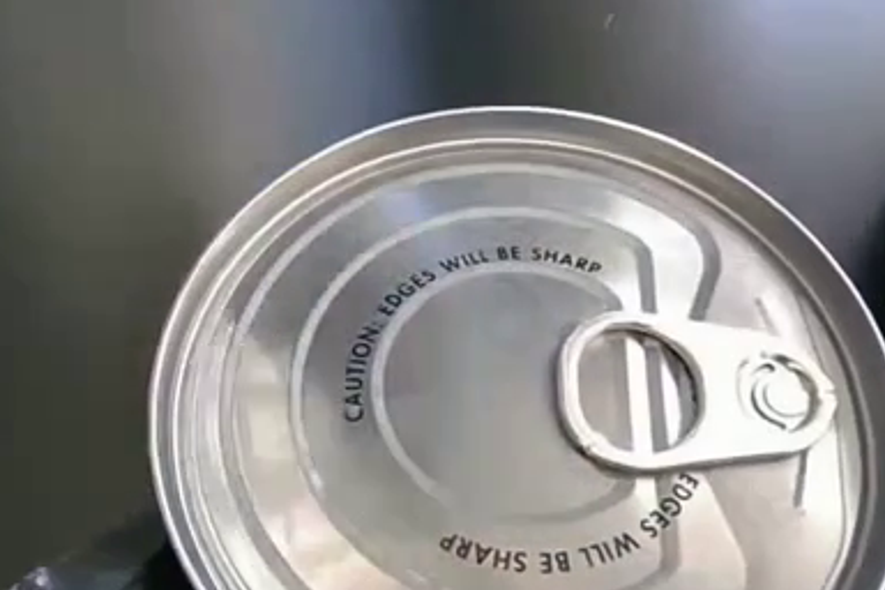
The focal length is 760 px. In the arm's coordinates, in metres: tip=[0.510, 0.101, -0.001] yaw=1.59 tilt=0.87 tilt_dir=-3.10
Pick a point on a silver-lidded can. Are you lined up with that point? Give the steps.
Silver-lidded can: at (531, 450)
Going straight down, the gripper lands at: (532, 520)
Offset right in the image ≈ -0.002 m
Offset up in the image ≈ -0.002 m
Image right, in the arm's axes = (cos(yaw), sin(yaw)) = (cos(1.59), sin(1.59)) = (-0.019, 1.000)
Image up, in the arm's axes = (-sin(yaw), cos(yaw)) = (-1.000, -0.019)
Move = offset right × image right + offset up × image up = -0.002 × (-0.019, 1.000) + (-0.002) × (-1.000, -0.019) = (0.002, -0.002) m
New position = tip + move = (0.510, 0.101) + (0.002, -0.002) = (0.512, 0.099) m
Length of the move = √(0.002² + (-0.002)²) = 0.003 m
Lined up (within 0.02 m)? 0.003 < 0.02, so yes
